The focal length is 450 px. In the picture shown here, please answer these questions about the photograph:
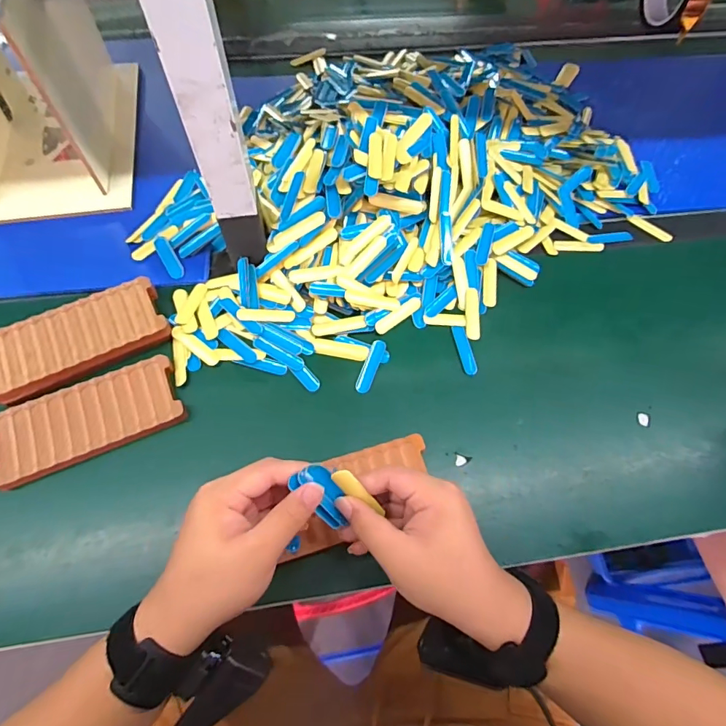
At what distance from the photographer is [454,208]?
536 mm

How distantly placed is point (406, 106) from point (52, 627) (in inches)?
25.18

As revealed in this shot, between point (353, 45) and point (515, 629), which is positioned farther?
point (353, 45)

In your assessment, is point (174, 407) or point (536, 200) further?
point (536, 200)

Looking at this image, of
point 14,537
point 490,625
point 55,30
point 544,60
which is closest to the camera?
point 490,625

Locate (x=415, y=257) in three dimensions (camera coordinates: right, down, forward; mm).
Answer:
(62, -123, 526)

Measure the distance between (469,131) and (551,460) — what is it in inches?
16.03

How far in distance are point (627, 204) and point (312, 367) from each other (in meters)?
0.48

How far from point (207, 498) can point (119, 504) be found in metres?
0.18

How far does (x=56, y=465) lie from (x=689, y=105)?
41.29 inches

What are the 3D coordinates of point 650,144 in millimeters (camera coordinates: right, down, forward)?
(434, -329, 673)

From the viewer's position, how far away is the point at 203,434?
0.46 m

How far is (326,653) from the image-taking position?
1.03 m

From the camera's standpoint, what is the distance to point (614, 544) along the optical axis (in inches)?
16.55

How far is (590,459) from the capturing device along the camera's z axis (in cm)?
45.4

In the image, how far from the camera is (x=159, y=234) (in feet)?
1.81

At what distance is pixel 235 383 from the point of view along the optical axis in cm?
47.8

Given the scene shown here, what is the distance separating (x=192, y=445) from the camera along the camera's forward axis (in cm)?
45.3

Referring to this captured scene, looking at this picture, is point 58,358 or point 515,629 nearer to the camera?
point 515,629

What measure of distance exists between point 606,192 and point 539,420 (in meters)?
0.35

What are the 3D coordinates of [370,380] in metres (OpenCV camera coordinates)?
(0.009, 0.019, 0.478)

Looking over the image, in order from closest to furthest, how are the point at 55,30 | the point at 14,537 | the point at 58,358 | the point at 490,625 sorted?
the point at 490,625
the point at 14,537
the point at 58,358
the point at 55,30

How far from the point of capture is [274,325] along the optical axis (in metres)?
0.50
